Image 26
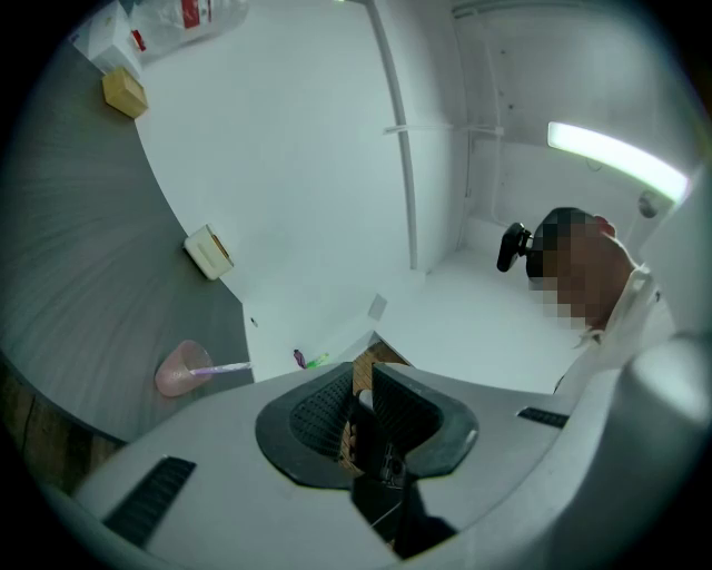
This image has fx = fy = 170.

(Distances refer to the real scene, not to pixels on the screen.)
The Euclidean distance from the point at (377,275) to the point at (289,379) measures 1.20 m.
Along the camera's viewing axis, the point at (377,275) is 1.27 m out.
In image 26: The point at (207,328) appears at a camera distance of 0.36 m.
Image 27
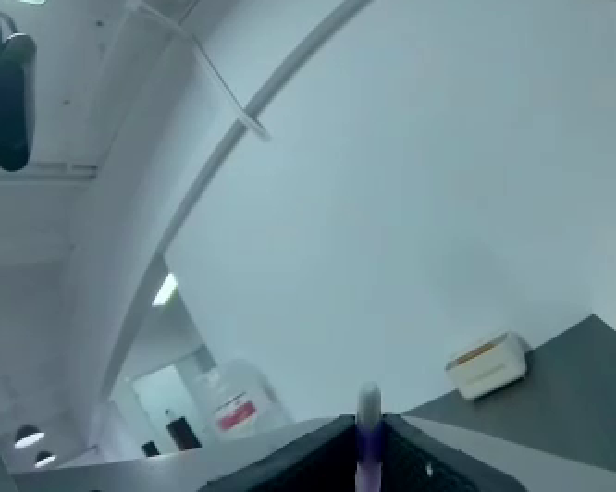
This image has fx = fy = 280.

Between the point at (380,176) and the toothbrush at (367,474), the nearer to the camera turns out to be the toothbrush at (367,474).
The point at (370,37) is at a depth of 0.81 m.
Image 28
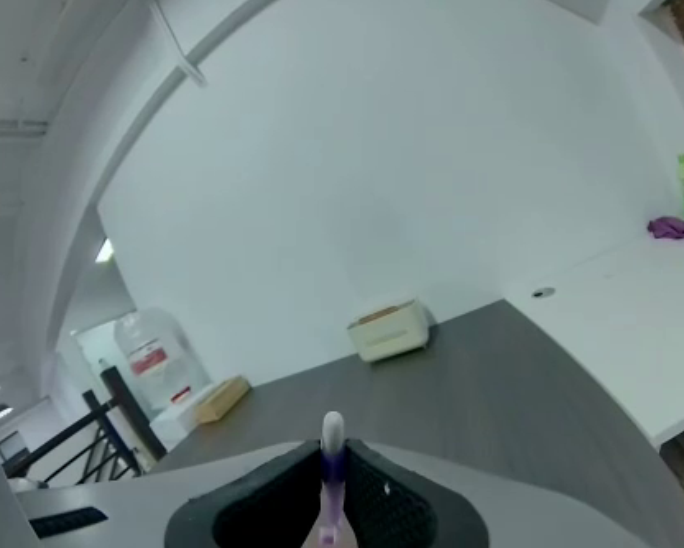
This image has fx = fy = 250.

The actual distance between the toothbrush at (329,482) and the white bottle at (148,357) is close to 0.98 m.
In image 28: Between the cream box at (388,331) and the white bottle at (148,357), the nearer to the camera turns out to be the cream box.
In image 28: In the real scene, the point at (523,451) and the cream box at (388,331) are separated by 0.39 m, point to point.
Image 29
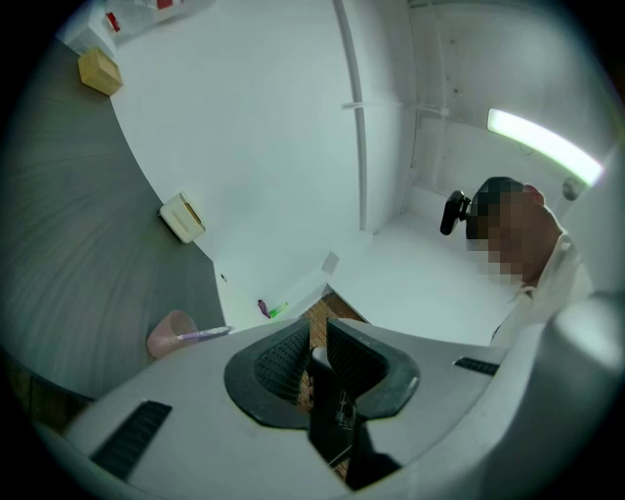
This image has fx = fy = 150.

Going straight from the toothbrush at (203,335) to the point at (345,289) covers 1.22 m.
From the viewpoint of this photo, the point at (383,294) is 1.20 m away.
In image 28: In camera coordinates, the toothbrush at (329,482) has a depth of 0.08 m.
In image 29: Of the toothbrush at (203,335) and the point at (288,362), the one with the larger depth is the toothbrush at (203,335).
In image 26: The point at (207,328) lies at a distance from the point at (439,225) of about 1.70 m.
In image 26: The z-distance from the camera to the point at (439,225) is 1.41 m.
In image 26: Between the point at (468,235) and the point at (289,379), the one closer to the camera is the point at (289,379).
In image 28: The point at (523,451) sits 0.19 m from the camera.
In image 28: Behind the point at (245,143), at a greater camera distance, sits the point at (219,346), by 0.15 m.
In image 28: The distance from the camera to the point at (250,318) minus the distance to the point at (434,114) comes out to 0.23 m.
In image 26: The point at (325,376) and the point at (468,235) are 2.22 m apart.
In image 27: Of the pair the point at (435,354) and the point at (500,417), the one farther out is the point at (435,354).
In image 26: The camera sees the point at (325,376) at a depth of 0.09 m.
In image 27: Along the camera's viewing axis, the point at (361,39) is 0.83 m out.
